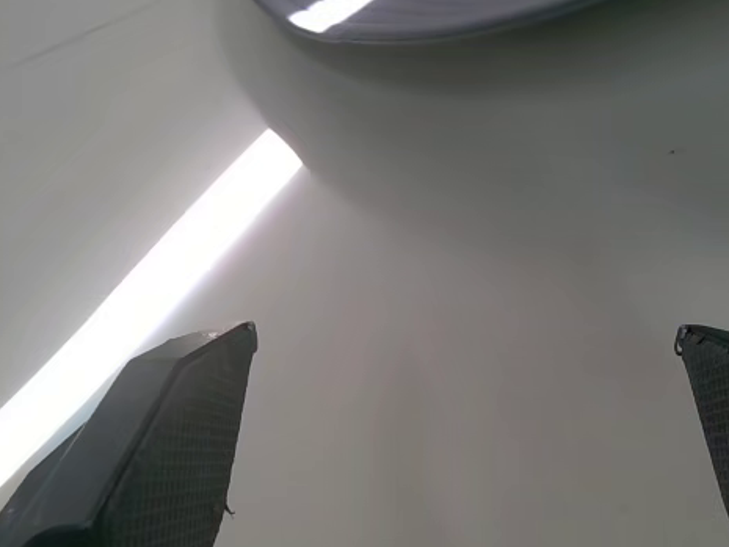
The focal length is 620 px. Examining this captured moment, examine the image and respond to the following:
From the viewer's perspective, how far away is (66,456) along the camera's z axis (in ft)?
0.210

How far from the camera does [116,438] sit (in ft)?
0.214

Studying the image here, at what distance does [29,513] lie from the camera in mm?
59

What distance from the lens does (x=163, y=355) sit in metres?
0.080

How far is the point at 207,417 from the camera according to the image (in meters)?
0.082

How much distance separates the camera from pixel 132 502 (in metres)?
0.062

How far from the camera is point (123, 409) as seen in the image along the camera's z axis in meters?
0.070

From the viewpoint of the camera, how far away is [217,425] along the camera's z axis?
0.085 m
